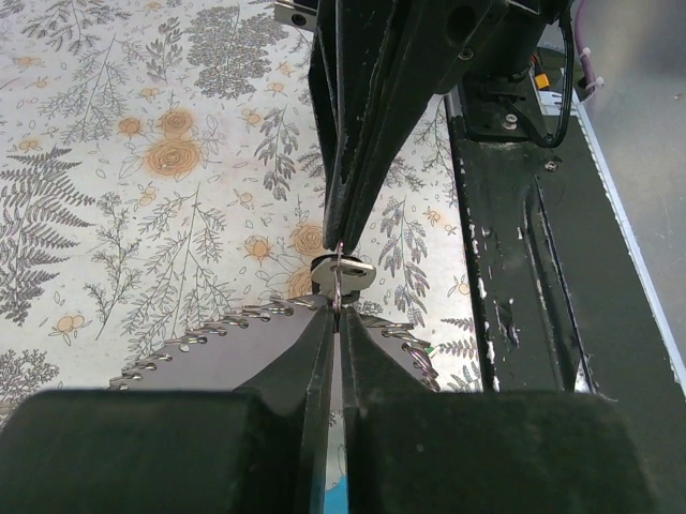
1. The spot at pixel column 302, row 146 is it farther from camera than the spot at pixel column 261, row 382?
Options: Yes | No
Yes
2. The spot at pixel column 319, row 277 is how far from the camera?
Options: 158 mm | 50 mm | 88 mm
158 mm
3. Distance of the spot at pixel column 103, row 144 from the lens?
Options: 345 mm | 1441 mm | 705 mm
345 mm
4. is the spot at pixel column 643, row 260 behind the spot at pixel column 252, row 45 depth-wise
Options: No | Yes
No
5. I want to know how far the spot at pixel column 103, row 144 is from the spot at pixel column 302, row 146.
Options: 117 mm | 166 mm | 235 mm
166 mm
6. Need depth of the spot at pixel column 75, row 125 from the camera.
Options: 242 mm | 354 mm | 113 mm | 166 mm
354 mm
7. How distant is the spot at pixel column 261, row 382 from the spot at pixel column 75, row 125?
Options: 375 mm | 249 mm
375 mm
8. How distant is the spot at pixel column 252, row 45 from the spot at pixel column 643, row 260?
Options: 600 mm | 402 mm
402 mm
